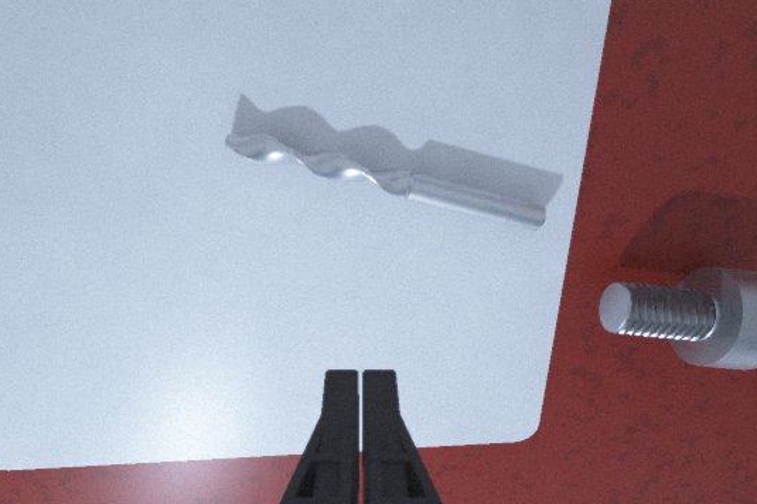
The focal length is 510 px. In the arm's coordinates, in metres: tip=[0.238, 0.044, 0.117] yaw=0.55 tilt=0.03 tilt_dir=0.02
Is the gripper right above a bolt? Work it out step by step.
Bolt: at (705, 316)
Going straight down, the gripper lands at: (353, 242)
Gap right in the picture ≈ 0.128 m
Gap up in the picture ≈ -0.020 m
Picture right, in the arm's axes = (cos(yaw), sin(yaw)) = (cos(0.55), sin(0.55)) = (0.853, 0.523)
Picture up, in the arm's axes = (-sin(yaw), cos(yaw)) = (-0.523, 0.853)
Move = gap right × picture right + gap up × picture up = 0.128 × (0.853, 0.523) + (-0.020) × (-0.523, 0.853) = (0.120, 0.050) m
Target = tip + move = (0.238, 0.044) + (0.120, 0.050) = (0.358, 0.094) m
Distance to move = √(0.120² + 0.050²) = 0.130 m
Lined up (within 0.02 m)? 0.130 ≥ 0.02, so no
